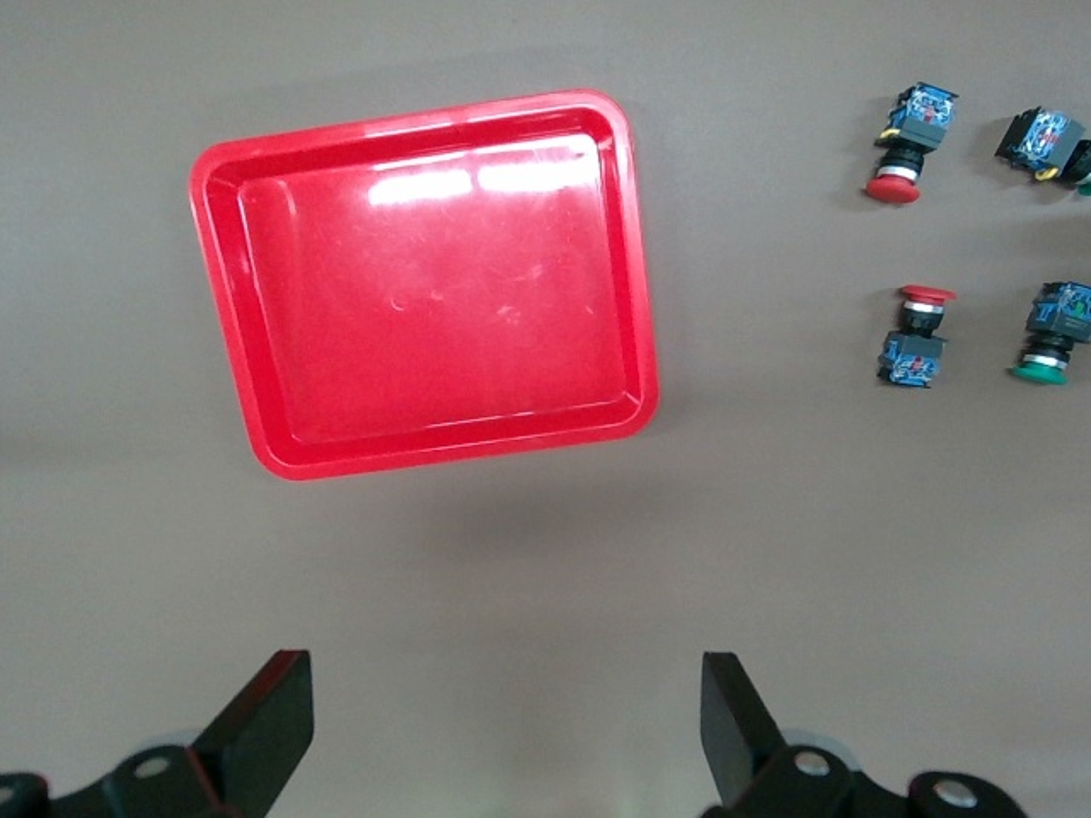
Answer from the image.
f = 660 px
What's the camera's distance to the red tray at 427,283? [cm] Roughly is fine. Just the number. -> 53
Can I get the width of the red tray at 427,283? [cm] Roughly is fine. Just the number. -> 32
